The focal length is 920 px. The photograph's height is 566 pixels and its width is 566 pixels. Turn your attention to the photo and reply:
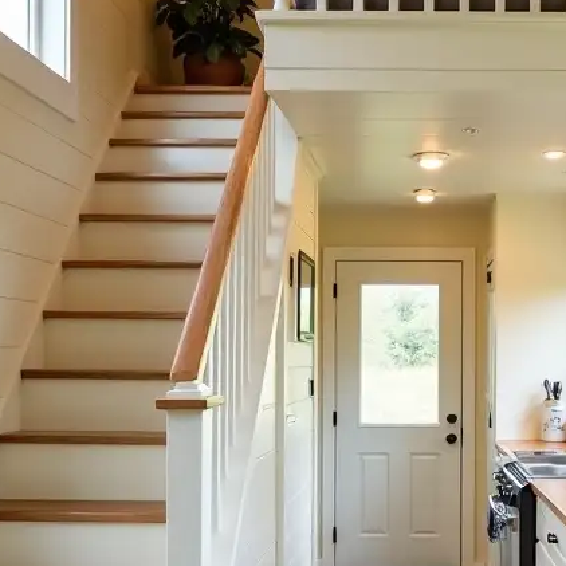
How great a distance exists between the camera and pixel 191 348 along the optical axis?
7.53 feet

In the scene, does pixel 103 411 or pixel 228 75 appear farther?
pixel 228 75

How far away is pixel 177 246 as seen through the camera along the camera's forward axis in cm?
386

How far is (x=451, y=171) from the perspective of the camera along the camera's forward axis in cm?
426

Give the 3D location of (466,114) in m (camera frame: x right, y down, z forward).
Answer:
(0.62, -0.57, 3.08)

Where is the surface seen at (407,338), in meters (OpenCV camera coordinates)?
(0.78, 0.35, 5.74)

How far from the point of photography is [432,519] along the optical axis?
5642 millimetres

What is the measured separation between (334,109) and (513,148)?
3.14 feet

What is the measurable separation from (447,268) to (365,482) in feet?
4.67

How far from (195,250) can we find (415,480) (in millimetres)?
2568

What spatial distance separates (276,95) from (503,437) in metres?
2.73

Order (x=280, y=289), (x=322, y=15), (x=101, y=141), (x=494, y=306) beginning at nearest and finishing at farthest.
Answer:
1. (x=322, y=15)
2. (x=280, y=289)
3. (x=101, y=141)
4. (x=494, y=306)

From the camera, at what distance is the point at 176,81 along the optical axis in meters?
5.29

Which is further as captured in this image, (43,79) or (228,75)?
(228,75)

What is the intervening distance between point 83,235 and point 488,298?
102 inches

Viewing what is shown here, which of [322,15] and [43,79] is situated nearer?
[322,15]

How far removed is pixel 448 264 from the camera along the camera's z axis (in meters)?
5.68

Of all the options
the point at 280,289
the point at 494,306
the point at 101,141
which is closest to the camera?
the point at 280,289

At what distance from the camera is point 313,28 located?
2848 mm

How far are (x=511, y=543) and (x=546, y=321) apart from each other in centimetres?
175

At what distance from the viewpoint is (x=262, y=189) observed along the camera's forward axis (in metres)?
3.03

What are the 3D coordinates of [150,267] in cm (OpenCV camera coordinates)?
(-50, -6, 370)

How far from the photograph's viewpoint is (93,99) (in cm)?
418
